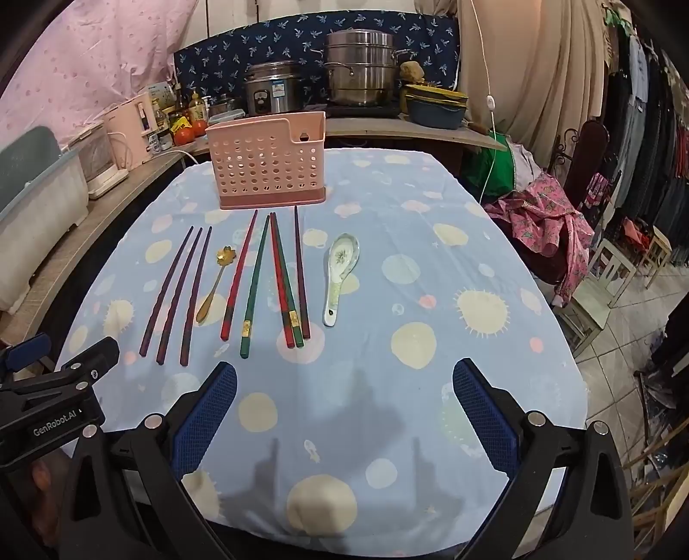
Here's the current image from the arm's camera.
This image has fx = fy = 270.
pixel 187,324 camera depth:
0.254 m
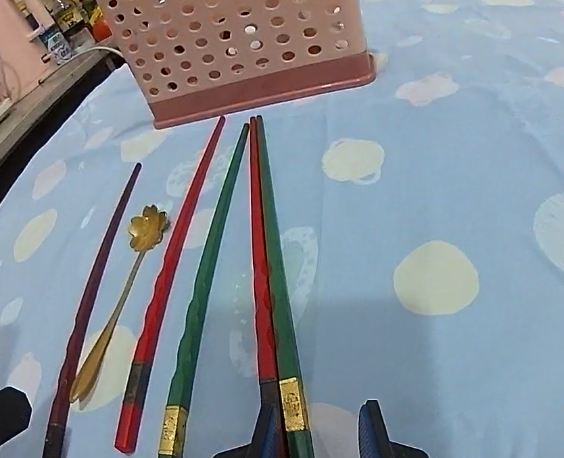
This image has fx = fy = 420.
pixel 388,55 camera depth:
0.314 m
